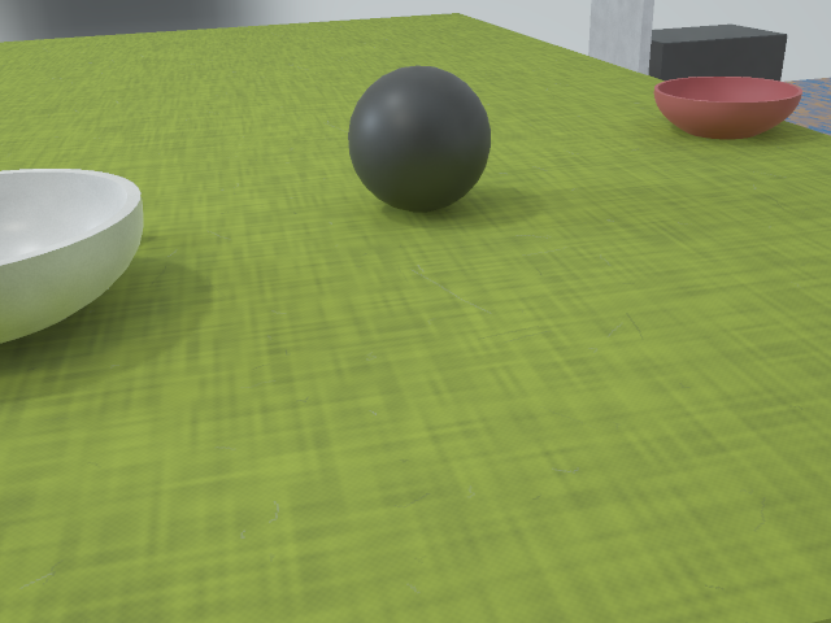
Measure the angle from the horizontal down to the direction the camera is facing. 26°.
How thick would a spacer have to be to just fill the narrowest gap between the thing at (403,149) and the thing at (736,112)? 154 millimeters.
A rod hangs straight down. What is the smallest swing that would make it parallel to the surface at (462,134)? 13°.
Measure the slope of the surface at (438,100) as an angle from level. 48°.
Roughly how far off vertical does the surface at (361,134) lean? 14°.
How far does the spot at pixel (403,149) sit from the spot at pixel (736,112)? 226 millimeters.
